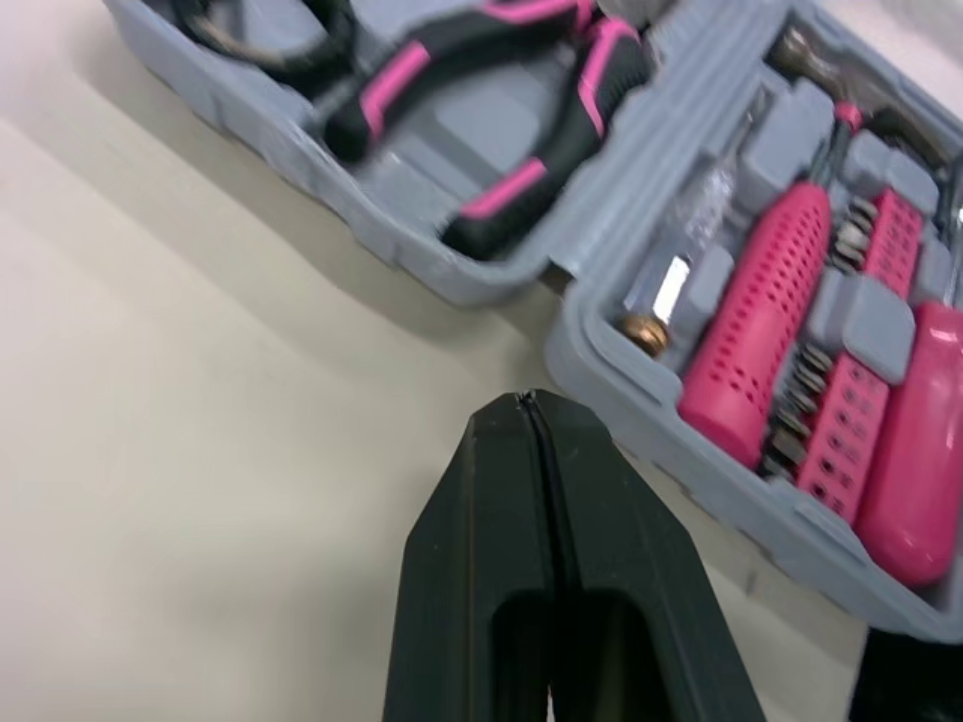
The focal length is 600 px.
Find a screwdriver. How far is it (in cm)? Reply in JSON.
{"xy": [730, 379], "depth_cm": 13.2}
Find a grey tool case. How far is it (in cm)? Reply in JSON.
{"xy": [462, 136], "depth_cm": 14.1}
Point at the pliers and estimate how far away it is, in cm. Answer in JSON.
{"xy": [492, 33], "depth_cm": 14.7}
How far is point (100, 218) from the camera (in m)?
0.121
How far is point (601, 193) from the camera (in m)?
0.143
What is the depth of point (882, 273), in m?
0.167
